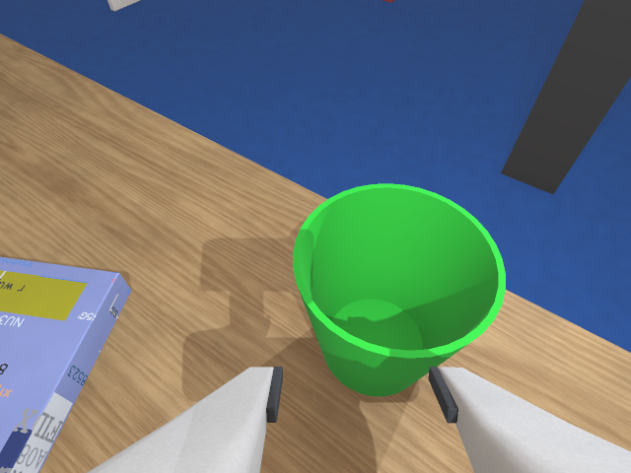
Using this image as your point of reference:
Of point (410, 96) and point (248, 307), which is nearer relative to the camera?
point (248, 307)

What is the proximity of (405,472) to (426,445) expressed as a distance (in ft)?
0.06

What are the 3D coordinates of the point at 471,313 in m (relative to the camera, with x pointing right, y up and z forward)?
(0.071, -0.035, 0.183)

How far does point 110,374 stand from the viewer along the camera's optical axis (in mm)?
235

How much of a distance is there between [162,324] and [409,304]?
6.19 inches

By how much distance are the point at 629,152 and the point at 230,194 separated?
1.98 metres

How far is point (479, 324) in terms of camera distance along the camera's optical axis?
155 mm

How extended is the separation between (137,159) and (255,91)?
5.800 feet

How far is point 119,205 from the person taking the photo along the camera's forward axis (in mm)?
319

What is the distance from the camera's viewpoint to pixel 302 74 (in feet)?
6.84

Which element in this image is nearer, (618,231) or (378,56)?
(618,231)

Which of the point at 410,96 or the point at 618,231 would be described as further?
the point at 410,96

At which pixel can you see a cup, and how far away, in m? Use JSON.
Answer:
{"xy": [394, 283], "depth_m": 0.247}

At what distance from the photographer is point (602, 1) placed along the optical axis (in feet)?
3.56

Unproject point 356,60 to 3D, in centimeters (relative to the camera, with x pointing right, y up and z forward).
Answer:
(22.2, 95.6, 217.2)

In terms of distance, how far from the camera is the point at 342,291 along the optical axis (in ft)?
0.81

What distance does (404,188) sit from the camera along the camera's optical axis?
20.1 centimetres

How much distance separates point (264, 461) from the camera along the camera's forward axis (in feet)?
0.68
